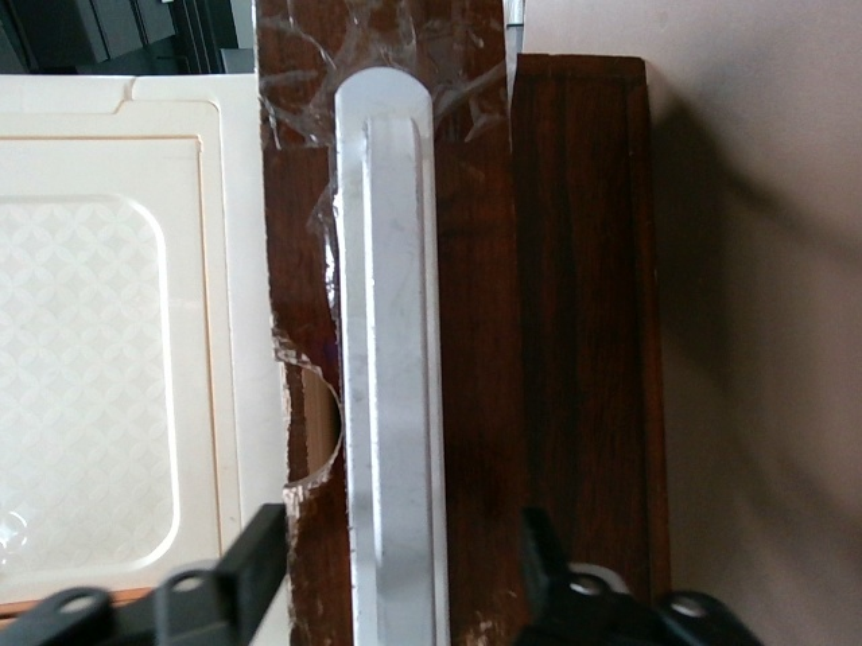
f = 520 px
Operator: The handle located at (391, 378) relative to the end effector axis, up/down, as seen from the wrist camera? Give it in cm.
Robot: up 4.5 centimetres
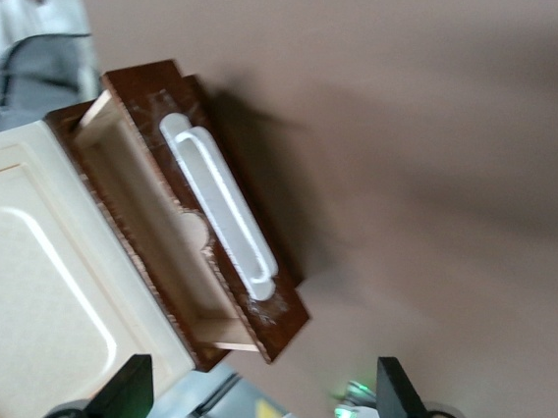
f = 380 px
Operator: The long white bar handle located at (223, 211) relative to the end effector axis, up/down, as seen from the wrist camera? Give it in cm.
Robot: up 2.5 centimetres
